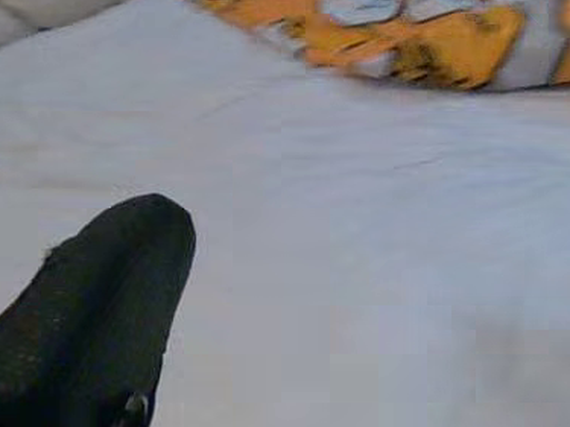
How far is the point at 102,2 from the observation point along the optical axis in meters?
1.048

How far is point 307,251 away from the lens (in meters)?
0.417

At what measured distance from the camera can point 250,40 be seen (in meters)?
0.768

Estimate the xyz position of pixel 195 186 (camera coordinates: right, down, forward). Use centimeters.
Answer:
(-7.3, -2.3, 52.3)

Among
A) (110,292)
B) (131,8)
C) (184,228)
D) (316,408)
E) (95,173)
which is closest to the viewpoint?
(110,292)

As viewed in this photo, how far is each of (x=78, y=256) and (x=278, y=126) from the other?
0.496 metres

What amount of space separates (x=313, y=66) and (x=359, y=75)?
0.066 m

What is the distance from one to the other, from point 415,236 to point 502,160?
10.0 centimetres

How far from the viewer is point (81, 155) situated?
623 mm

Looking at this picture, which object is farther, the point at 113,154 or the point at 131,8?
the point at 131,8

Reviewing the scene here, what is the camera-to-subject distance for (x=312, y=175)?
49.1 cm

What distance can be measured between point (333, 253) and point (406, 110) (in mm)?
187

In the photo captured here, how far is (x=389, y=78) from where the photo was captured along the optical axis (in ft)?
1.873

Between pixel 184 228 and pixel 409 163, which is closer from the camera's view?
pixel 184 228

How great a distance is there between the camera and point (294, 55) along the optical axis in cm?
68.9

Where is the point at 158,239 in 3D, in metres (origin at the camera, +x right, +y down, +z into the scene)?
(-0.018, 0.004, 0.090)

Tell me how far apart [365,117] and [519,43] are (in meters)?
0.144

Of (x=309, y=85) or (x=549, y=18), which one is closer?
(x=549, y=18)

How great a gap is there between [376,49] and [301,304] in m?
0.304

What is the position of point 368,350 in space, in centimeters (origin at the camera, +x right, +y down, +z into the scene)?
(4.7, 7.5, 33.9)

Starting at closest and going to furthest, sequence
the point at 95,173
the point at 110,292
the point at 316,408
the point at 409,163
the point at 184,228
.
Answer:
the point at 110,292 < the point at 184,228 < the point at 316,408 < the point at 409,163 < the point at 95,173

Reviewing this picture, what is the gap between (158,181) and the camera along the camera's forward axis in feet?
1.780

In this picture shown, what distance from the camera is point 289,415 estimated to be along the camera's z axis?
0.319 metres
